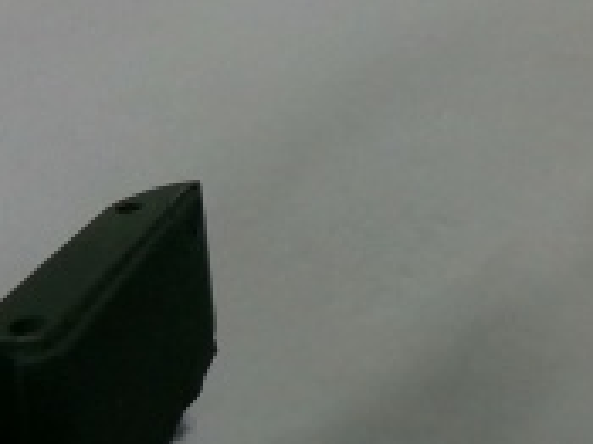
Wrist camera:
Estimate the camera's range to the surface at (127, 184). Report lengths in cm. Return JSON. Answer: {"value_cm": 17.7}
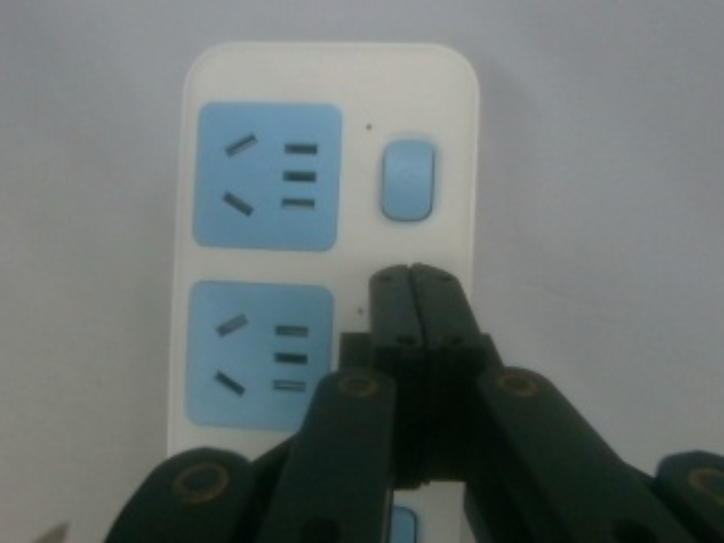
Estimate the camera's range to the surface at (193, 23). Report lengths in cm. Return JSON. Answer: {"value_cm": 14.5}
